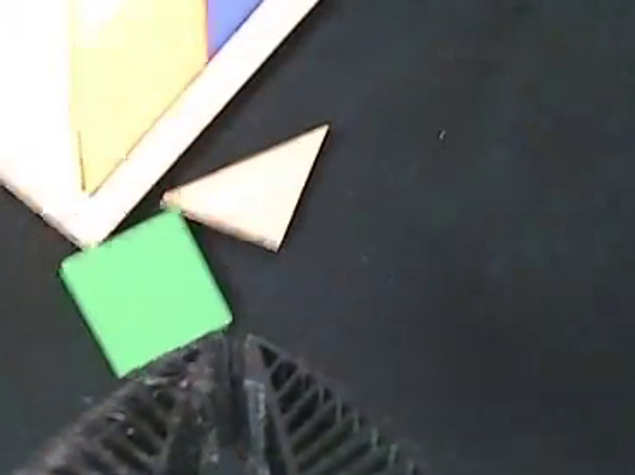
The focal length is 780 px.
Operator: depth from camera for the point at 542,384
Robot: Around 26.3 centimeters
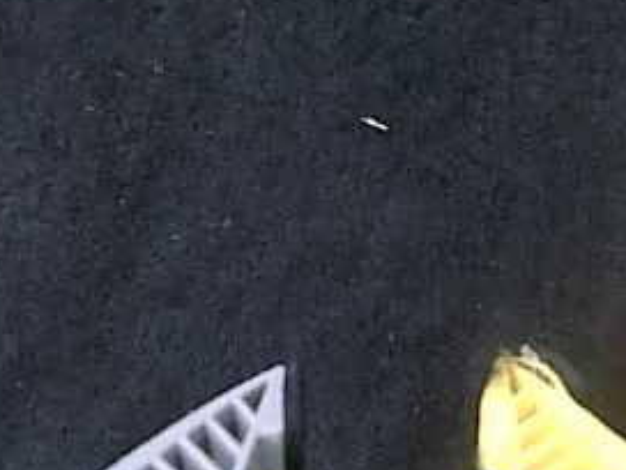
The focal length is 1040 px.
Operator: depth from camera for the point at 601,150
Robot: Around 16.6 centimeters
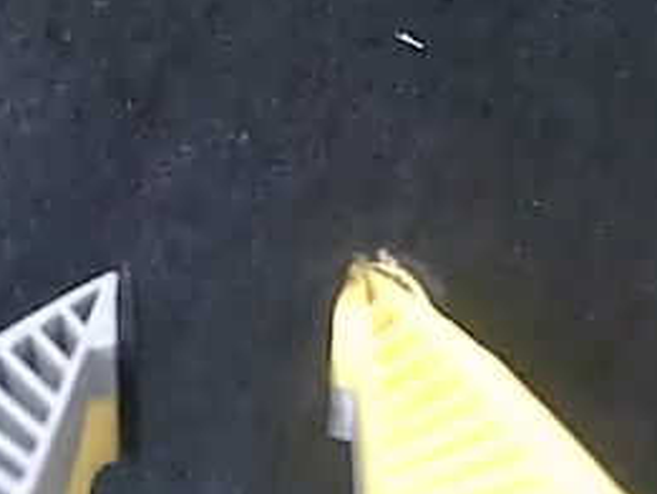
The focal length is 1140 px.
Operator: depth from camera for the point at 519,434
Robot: Around 10.7 centimeters
